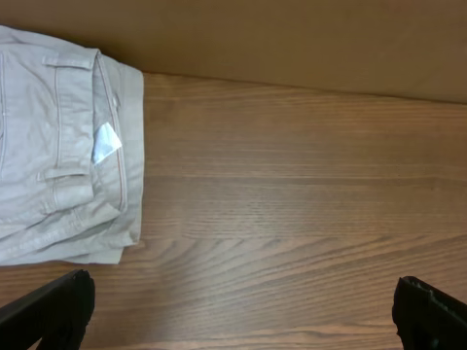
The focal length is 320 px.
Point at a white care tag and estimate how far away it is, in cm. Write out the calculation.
Location: (106, 139)
Opposite edges: (95, 135), (109, 154)
Size in the image = √((109 − 95)² + (154 − 135)²) = 24 px
Actual size ≈ 3.0 cm
Distance from the camera = focal length × actual size ÷ size in the image = 320 × 3.0 ÷ 24 = 40.0 cm
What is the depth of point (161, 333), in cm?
38.8
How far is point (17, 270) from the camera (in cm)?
37.2
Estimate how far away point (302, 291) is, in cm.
44.5
